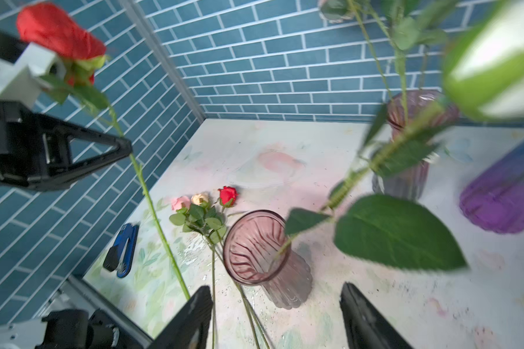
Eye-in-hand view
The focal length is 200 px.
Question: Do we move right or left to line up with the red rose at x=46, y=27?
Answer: left

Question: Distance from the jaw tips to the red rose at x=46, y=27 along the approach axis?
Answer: 17.5 cm

